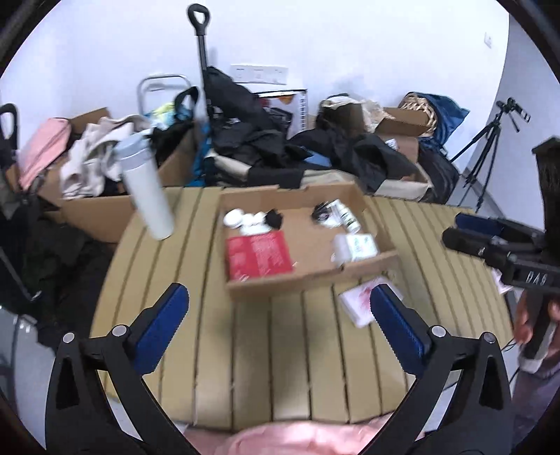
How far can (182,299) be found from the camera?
0.100 metres

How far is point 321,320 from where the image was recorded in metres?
0.339

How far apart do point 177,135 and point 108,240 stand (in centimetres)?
45.3

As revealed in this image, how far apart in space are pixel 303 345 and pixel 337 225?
279 mm

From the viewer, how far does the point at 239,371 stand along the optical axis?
0.273 m

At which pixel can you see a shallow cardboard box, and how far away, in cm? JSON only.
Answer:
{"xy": [383, 261], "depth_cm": 36.0}

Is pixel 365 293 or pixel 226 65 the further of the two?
pixel 226 65

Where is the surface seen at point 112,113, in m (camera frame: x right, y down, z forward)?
(-0.897, -0.593, 0.798)

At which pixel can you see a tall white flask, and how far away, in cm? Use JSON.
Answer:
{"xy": [147, 190], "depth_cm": 33.5}

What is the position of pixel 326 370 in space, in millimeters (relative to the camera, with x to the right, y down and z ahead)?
(76, 234, 279)

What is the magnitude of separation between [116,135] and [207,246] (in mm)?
437

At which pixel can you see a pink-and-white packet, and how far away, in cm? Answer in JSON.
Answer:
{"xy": [358, 302], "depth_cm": 33.8}

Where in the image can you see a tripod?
(491, 140)

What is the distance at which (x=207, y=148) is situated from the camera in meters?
0.646

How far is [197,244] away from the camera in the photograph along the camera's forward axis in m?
0.429

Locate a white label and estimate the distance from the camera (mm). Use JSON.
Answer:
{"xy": [355, 245], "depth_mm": 396}

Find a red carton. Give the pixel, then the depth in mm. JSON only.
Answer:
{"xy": [257, 253], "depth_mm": 378}

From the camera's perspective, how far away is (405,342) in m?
0.067

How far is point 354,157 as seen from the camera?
0.562 meters

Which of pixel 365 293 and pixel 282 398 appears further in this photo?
pixel 365 293

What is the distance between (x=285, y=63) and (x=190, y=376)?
42.29 inches

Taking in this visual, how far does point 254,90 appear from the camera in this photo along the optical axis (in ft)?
2.771
